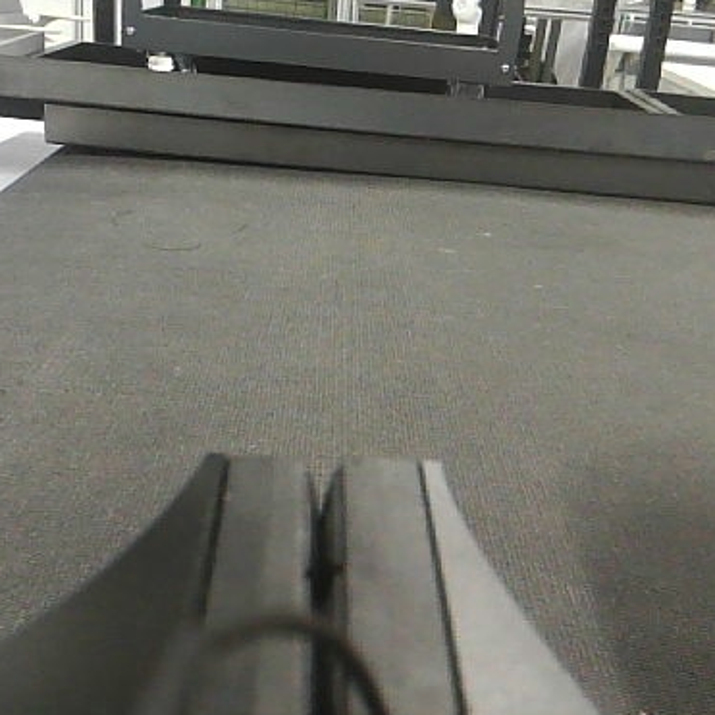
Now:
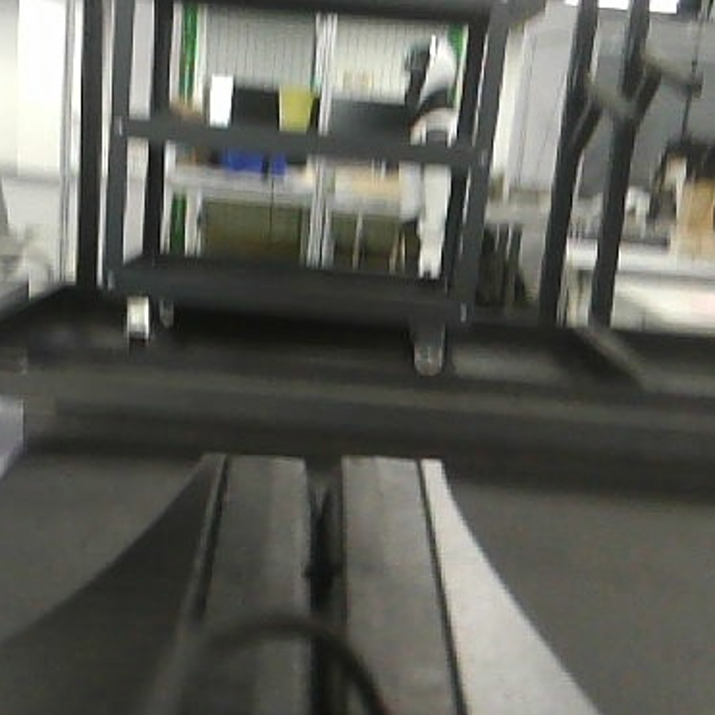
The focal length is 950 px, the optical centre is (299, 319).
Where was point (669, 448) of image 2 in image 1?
out of view
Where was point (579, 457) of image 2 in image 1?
[632, 165]
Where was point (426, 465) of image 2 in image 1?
on the gripper
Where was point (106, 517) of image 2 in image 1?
[135, 204]
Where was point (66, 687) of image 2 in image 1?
on the gripper
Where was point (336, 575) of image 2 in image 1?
on the gripper
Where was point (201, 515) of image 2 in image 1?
on the gripper
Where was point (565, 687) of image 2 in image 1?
on the gripper
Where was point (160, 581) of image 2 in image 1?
on the gripper
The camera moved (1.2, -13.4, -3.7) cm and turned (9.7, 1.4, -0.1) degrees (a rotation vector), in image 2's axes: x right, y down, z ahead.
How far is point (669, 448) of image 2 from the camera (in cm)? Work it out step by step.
Match in image 1: out of view, so can't triangulate
Depth ≈ 100.7 cm
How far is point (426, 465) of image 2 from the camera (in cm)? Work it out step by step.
Match in image 1: it moves with the camera, so can't triangulate
Depth ≈ 11.5 cm
